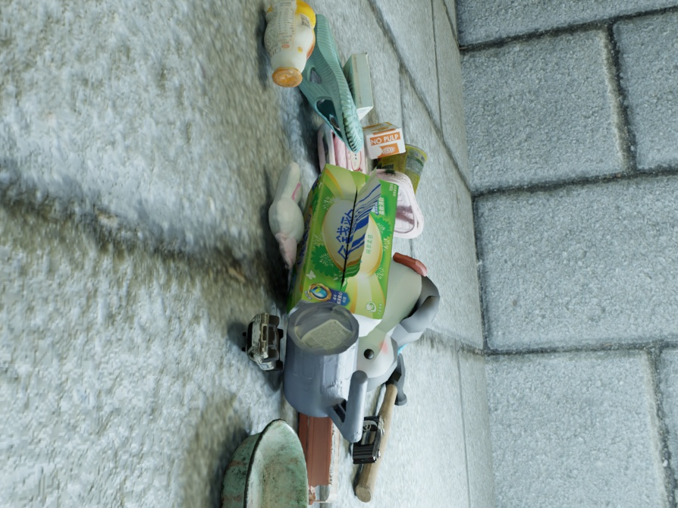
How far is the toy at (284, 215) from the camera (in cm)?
82.2
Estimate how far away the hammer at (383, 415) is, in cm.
114.5
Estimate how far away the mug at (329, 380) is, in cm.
75.9
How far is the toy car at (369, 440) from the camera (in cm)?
103.6
